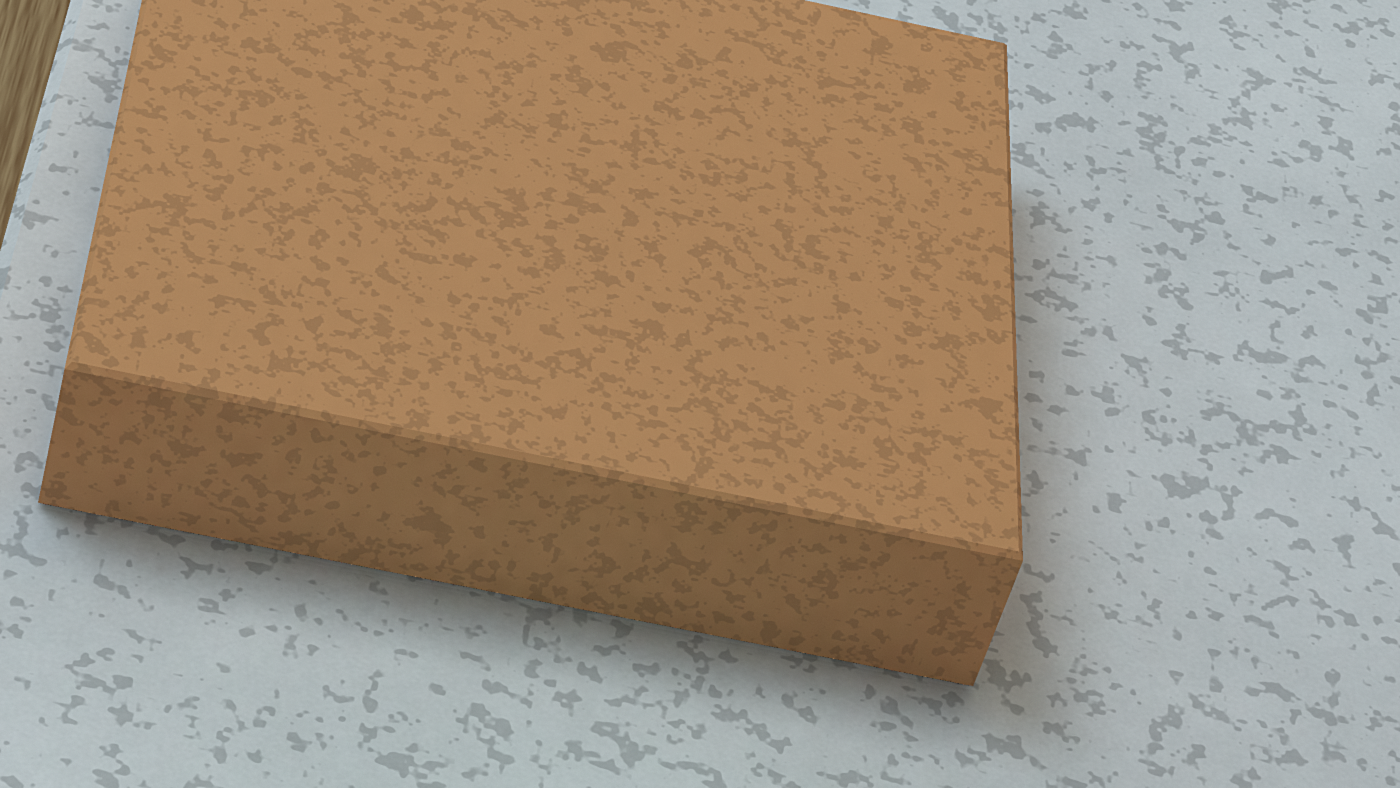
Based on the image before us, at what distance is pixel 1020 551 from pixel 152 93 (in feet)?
0.451

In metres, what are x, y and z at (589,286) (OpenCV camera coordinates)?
(-0.015, -0.015, 0.628)

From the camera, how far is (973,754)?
61.6cm

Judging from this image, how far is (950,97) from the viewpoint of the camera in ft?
2.233

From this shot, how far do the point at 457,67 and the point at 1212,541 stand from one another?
0.423ft

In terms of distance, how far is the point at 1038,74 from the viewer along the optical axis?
735 mm

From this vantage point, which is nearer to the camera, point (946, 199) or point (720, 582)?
point (720, 582)

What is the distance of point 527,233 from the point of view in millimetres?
633

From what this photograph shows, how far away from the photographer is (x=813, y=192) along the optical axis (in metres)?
0.656

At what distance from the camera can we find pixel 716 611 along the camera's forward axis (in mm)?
617

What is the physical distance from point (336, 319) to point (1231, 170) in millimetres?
180

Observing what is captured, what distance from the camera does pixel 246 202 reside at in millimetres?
624

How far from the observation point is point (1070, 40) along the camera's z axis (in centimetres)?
74.5

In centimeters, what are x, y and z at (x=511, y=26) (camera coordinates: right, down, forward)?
(-2.8, -5.4, 66.8)

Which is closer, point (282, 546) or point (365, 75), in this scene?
point (282, 546)

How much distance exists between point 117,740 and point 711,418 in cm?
9.2

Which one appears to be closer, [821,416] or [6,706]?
[6,706]
